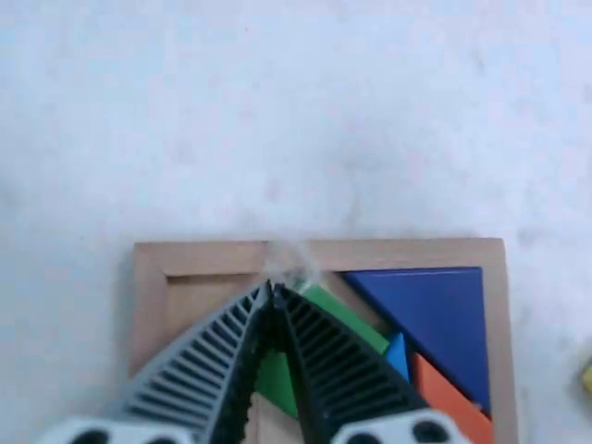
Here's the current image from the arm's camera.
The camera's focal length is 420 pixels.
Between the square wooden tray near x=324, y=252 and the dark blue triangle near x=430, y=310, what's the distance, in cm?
approximately 4 centimeters
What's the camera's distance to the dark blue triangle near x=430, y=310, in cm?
approximately 12 centimeters
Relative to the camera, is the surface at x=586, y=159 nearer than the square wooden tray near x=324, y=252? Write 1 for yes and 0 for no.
0
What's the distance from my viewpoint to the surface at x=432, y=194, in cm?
approximately 13 centimeters
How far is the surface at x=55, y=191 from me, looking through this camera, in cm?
approximately 11 centimeters
